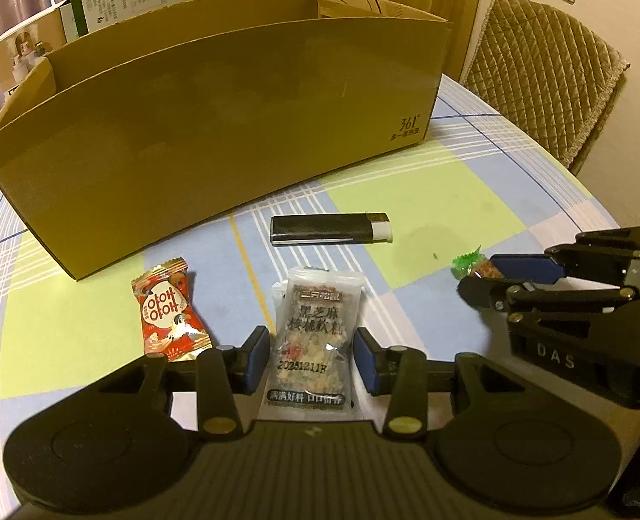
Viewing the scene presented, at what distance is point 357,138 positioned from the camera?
0.783 feet

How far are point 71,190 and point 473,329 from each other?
10.01 inches

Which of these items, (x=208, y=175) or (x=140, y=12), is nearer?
(x=208, y=175)

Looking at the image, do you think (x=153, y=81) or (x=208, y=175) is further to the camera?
(x=208, y=175)

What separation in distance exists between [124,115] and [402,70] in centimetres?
19.3

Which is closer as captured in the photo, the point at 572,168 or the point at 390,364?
the point at 390,364

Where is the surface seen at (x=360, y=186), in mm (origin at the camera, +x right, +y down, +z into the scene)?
(33, -59, 250)

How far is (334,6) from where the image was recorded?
28.3 centimetres

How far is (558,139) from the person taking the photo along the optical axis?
1.883 feet

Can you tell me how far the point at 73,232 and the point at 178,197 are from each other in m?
0.076

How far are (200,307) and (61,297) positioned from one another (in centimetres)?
11.8

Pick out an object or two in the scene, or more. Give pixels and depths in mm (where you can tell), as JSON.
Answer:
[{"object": "red candy", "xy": [169, 313], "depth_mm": 157}, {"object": "cardboard box", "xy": [220, 129], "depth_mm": 168}, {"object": "clear snack packet", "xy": [311, 341]}, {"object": "lighter", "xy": [331, 229], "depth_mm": 210}]

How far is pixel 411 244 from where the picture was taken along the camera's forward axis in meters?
0.216

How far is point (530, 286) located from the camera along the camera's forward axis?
0.440 feet

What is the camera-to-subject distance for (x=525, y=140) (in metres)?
0.330

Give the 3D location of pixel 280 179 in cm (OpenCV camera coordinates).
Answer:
(-2.9, -6.0, 22.9)

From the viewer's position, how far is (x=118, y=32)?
0.212m

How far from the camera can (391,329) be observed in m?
0.177
